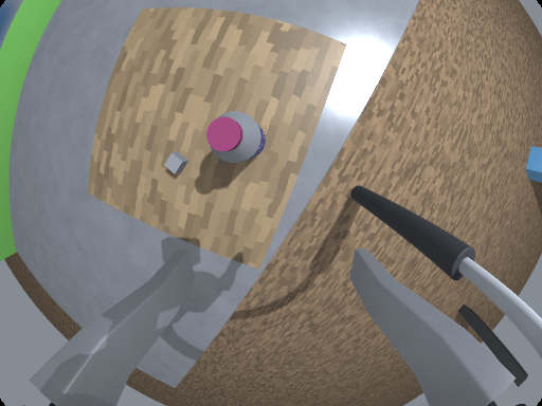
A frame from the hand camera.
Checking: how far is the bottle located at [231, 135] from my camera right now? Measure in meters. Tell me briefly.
Its depth is about 0.166 meters.
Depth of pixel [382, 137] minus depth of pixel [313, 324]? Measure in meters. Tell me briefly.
-0.335 meters.
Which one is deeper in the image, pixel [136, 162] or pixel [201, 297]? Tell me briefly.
Pixel [201, 297].
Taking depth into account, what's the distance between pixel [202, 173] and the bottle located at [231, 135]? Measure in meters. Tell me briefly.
It's about 0.164 meters.
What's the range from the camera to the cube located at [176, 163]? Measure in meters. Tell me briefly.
Its depth is about 0.286 meters.
